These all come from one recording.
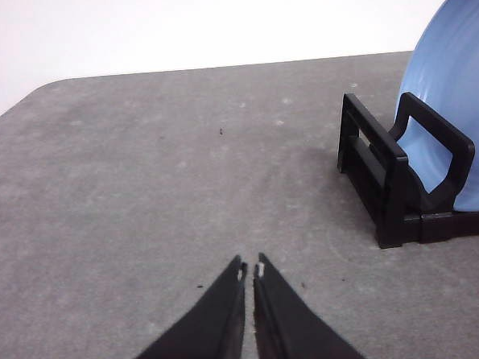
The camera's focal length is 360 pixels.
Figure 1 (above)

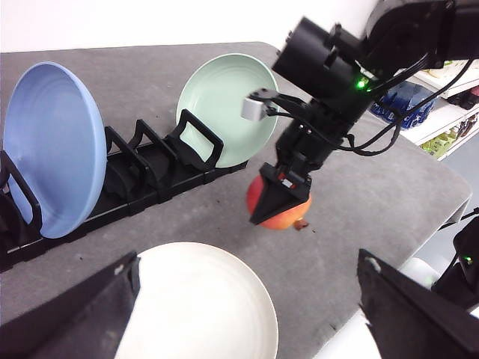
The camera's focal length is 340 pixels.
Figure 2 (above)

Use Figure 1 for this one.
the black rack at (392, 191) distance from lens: 0.25 m.
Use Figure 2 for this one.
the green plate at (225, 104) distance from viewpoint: 0.61 m.
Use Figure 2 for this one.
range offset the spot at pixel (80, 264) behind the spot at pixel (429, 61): 0.11 m.
